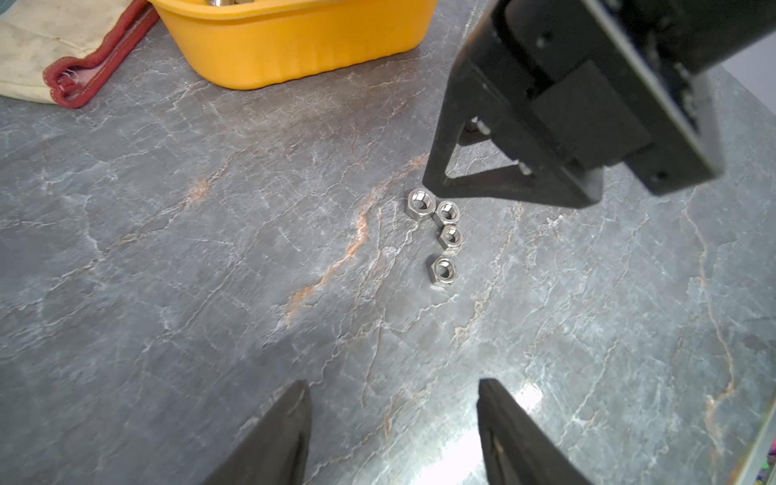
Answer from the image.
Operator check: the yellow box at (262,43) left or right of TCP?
Left, judging by the image.
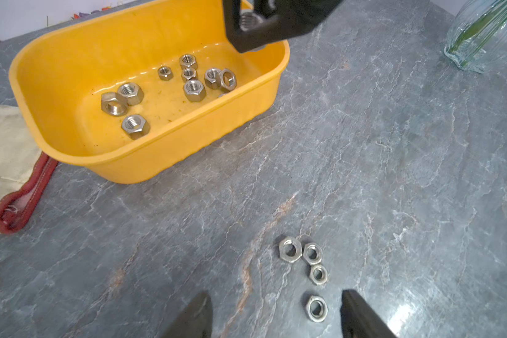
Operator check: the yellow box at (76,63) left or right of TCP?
Left, judging by the image.
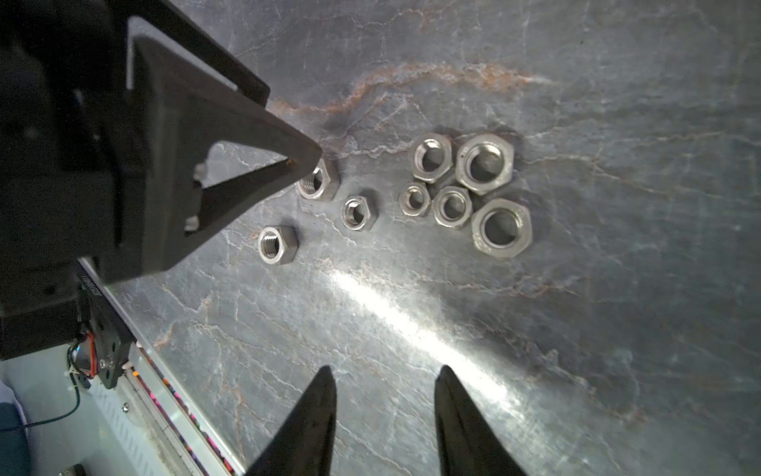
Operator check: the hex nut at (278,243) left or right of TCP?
Left, judging by the image.
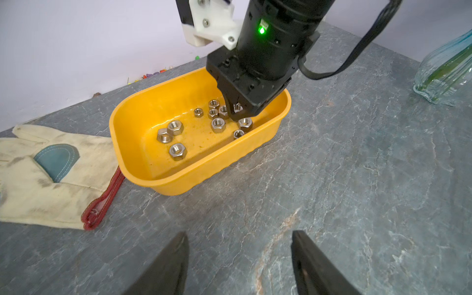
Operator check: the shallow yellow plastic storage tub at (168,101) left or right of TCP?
Left, judging by the image.
